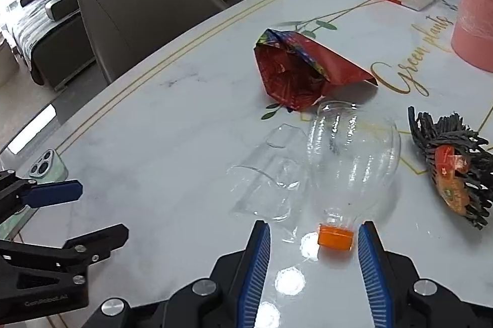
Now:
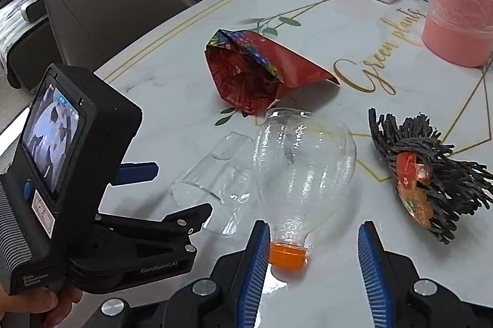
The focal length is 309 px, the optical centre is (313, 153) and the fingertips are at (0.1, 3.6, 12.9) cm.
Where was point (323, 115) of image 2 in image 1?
[365, 112]
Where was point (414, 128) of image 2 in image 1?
[448, 126]
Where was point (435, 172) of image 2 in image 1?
[472, 162]
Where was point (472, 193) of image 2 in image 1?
out of view
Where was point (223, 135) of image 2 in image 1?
[274, 127]
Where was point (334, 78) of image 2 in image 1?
[373, 79]
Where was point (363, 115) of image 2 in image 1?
[401, 114]
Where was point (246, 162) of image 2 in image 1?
[297, 152]
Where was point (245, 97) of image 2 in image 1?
[291, 93]
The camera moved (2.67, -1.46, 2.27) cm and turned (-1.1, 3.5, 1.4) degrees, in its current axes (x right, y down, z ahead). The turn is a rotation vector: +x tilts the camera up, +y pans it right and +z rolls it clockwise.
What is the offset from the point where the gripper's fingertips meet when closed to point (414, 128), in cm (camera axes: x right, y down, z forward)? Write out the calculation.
In image 1: (448, 126)
Lens distortion: too large to triangulate
Depth ≈ 28.7 cm
Right of the camera ≈ 9.7 cm
Down from the camera ≈ -2.4 cm
Offset = (right, down, depth) − fingertips = (9.7, -2.4, 28.7) − (0.1, 3.6, 12.9) = (9.6, -6.0, 15.8) cm
Between the fingers? no
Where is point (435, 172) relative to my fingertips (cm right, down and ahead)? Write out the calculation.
In image 1: (472, 162)
Lens distortion: large, but it has little effect on this depth
Corrected for the turn = (472, 162) rotated by (1.1, -3.5, -1.4) degrees = (449, 152)
Shift in y = 152 − 172 = -20 px
Pixels from centre = 152 − 153 = -1 px
Depth = (focal length × move down − pixels from centre × move ahead) ÷ shift = (309 × (-1.46) − (-1) × 2.27) ÷ (-20) = (-451.14 − (-2.27)) ÷ (-20) = -448.87 ÷ (-20) = 22.4 cm
Right of the camera ≈ 9.4 cm
Down from the camera ≈ 1.5 cm
Offset = (right, down, depth) − fingertips = (9.4, 1.5, 22.4) − (0.1, 3.6, 12.9) = (9.3, -2.1, 9.5) cm
Between the fingers? no
